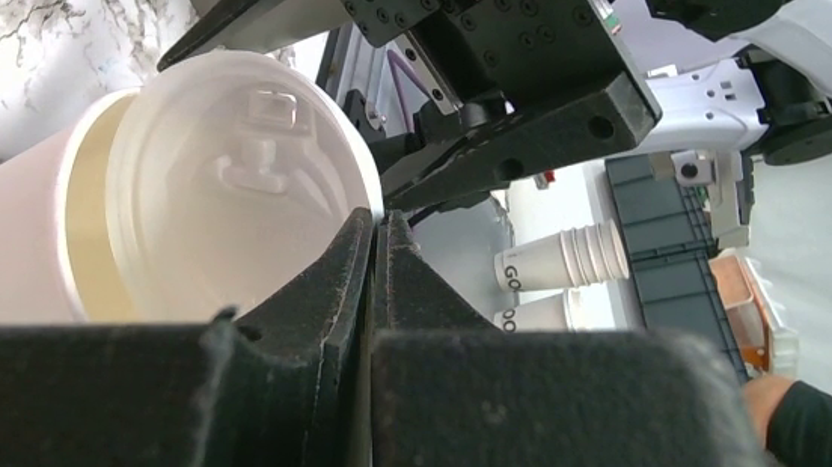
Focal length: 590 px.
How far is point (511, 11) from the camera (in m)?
0.187
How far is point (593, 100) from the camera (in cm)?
17.1
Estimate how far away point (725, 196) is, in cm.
76.2
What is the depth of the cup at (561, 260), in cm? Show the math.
Real size ≈ 18.6 cm
Endpoints: (497, 273), (622, 248)
Size in the image = √((622 - 497)² + (273 - 248)²) = 127 px
Distance = focal length · real size / size in the image = 590 · 18.6 / 127 = 86.4 cm
